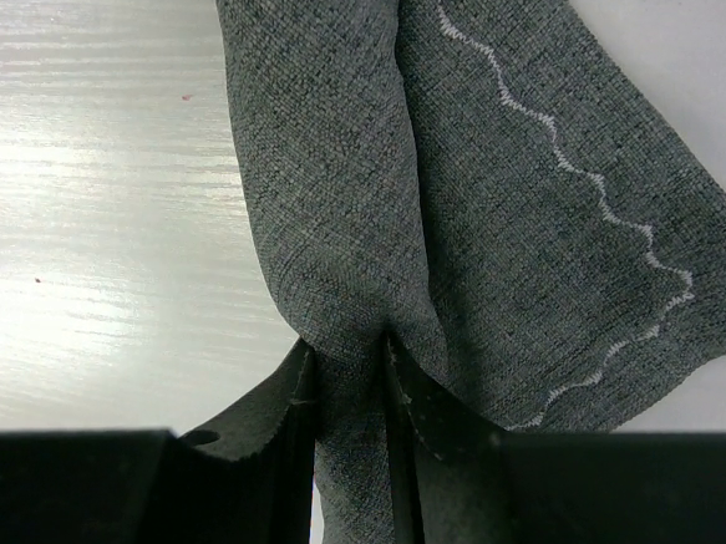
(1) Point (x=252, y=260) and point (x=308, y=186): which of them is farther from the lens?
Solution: point (x=252, y=260)
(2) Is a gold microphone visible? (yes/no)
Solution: no
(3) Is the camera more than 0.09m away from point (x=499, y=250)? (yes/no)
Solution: yes
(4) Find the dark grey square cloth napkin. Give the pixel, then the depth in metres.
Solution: (x=485, y=169), 0.127m
